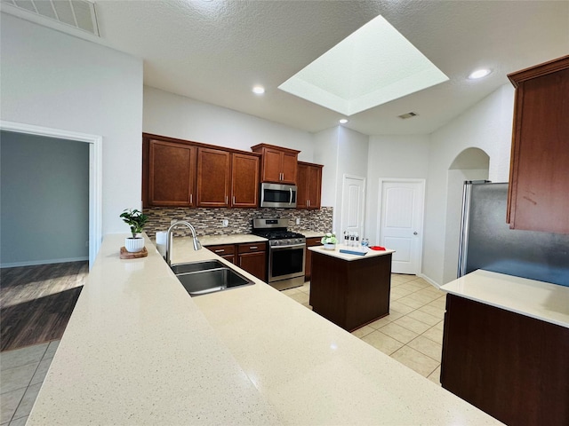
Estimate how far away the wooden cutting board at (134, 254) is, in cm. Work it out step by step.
Edges: (119, 252), (147, 252)
Physical span ≈ 19.1 cm
Span in the image = 147 - 119 = 28 px
Focal length ≈ 240 px
Distance = focal length * physical span / span in the image = 240 * 19.1 / 28 = 163.7 cm
